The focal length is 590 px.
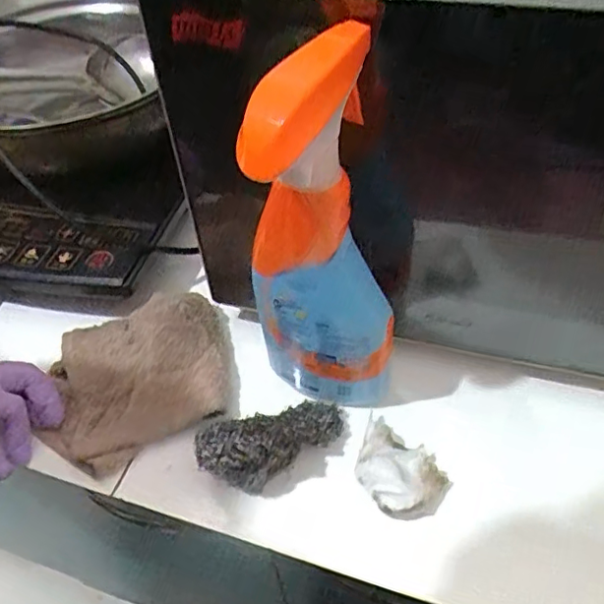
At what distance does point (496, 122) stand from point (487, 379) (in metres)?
0.232

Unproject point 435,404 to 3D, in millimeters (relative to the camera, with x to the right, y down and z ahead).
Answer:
(106, 81, 466)

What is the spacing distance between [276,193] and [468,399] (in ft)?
0.872

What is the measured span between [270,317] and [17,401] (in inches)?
7.99

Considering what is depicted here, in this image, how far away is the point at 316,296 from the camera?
1.172 ft

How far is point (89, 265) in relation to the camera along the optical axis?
51.7 centimetres

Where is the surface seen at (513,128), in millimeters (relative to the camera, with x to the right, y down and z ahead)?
(122, -100, 338)

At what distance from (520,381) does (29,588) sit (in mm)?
1082

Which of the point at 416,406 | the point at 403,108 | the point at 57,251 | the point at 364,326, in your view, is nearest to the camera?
the point at 403,108

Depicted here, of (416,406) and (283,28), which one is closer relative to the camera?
(283,28)

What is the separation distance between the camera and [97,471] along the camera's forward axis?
42.6 cm

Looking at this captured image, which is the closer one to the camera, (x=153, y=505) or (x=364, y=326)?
(x=364, y=326)

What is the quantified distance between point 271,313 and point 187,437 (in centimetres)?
11.8

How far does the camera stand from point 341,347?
1.273 feet

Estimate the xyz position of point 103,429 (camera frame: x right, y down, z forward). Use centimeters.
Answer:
(-15.0, 9.7, 44.6)

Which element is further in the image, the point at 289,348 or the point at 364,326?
the point at 289,348

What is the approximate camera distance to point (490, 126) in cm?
32.0

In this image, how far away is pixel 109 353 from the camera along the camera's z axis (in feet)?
1.576

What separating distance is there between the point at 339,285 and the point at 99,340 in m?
0.240

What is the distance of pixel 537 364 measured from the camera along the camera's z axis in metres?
0.449

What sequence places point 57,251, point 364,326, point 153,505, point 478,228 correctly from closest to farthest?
point 364,326 < point 153,505 < point 57,251 < point 478,228

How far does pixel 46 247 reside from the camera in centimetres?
53.4

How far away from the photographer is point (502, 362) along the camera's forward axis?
1.500 ft
